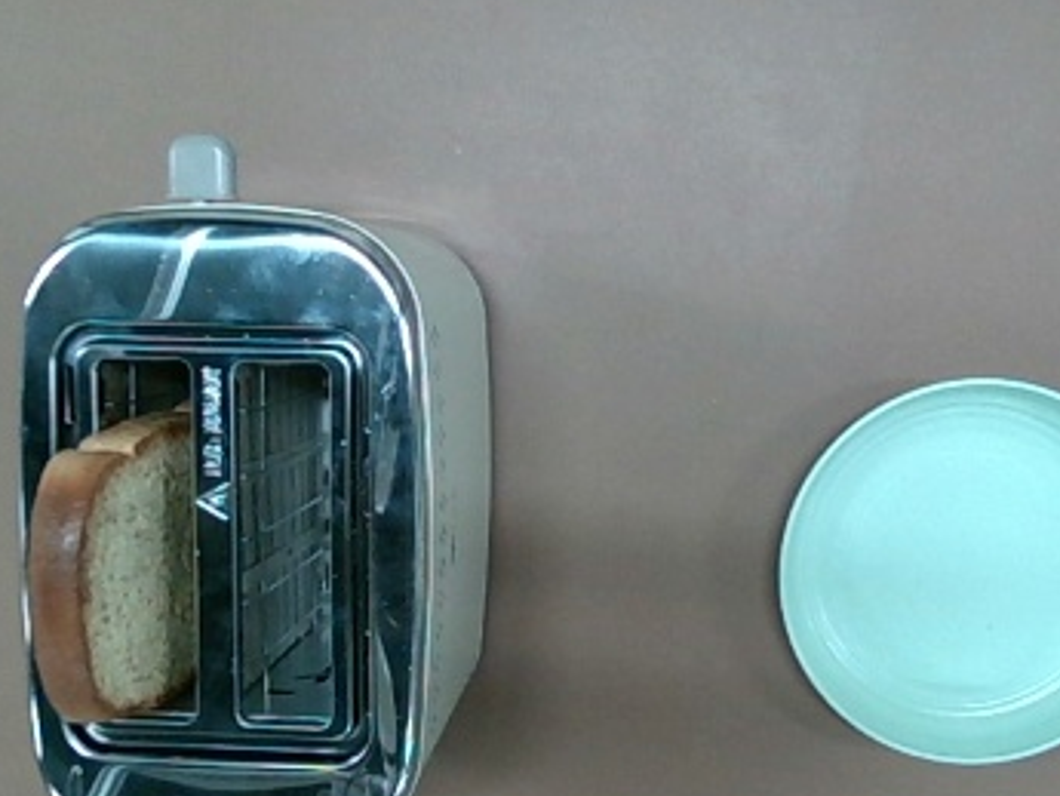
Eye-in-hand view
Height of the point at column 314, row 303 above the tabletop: 7 inches
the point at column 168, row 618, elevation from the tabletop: 7 inches
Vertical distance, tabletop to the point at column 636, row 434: 0 inches
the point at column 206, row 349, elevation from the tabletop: 7 inches
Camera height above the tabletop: 24 inches
